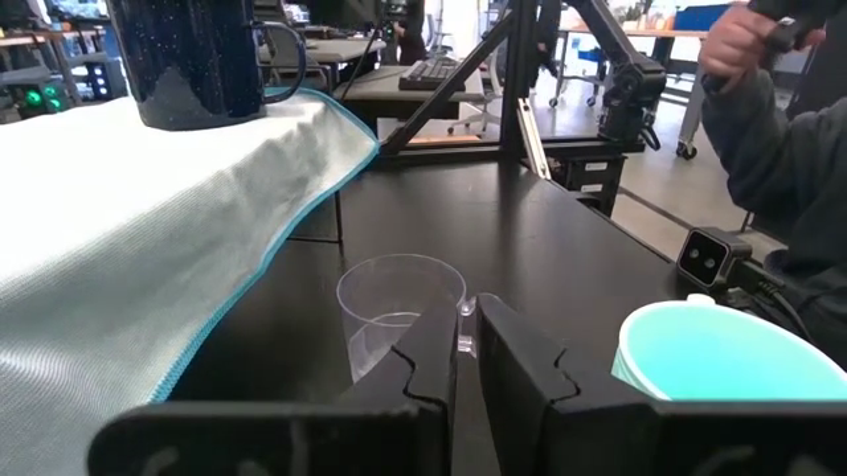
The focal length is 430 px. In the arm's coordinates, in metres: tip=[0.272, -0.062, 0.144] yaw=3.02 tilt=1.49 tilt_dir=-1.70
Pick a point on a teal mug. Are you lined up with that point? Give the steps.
Teal mug: pixel (723, 370)
Spot straight below the gripper: below the picture
Offset right in the picture: about 0.140 m
Offset up in the picture: about 0.075 m
Picture right, in the arm's axes = (cos(yaw), sin(yaw)) = (cos(3.02), sin(3.02)) = (-0.993, 0.121)
Picture up, in the arm's axes = (-sin(yaw), cos(yaw)) = (-0.121, -0.993)
Move = offset right * picture right + offset up * picture up = 0.140 * (-0.993, 0.121) + 0.075 * (-0.121, -0.993) = (-0.148, -0.058) m
Goal = tip + move = (0.272, -0.062) + (-0.148, -0.058) = (0.124, -0.120) m
Distance to move = sqrt((-0.148)^2 + (-0.058)^2) = 0.159 m
Lined up (within 0.02 m)? 0.159 >= 0.02, so no
